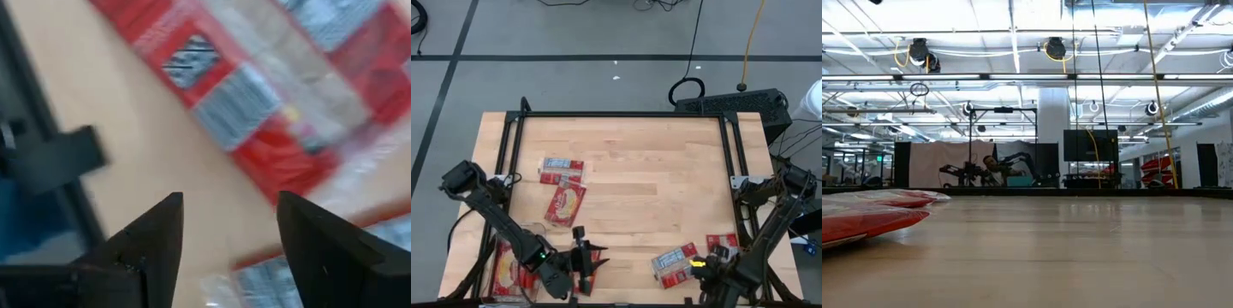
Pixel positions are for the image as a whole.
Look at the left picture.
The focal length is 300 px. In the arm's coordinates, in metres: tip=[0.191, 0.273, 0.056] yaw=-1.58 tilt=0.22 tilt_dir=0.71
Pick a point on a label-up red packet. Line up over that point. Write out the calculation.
Label-up red packet: pixel (287, 103)
Spot straight below the gripper: (235, 166)
Gap right in the picture ≈ 0.025 m
Gap up in the picture ≈ 0.034 m
Picture right, in the arm's axes = (cos(yaw), sin(yaw)) = (cos(-1.58), sin(-1.58)) = (-0.009, -1.000)
Picture up, in the arm's axes = (-sin(yaw), cos(yaw)) = (1.000, -0.009)
Move = gap right · picture right + gap up · picture up = 0.025 · (-0.009, -1.000) + 0.034 · (1.000, -0.009) = (0.034, -0.025) m
New position = tip + move = (0.191, 0.273) + (0.034, -0.025) = (0.225, 0.248) m
Distance to move = √(0.034² + (-0.025)²) = 0.042 m
Lined up already (within 0.02 m)? 0.042 ≥ 0.02, so no
